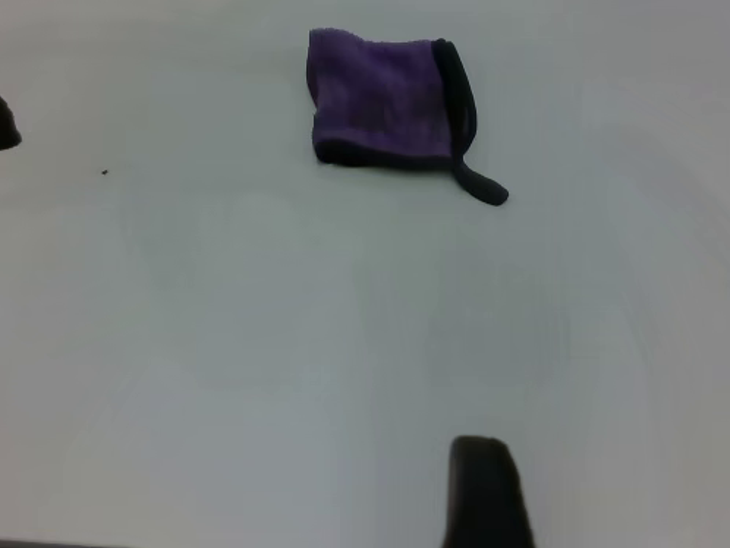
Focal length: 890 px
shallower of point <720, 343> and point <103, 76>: Point <720, 343>.
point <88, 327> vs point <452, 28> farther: Point <452, 28>.
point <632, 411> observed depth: 514 mm.
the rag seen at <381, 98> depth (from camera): 612 mm.
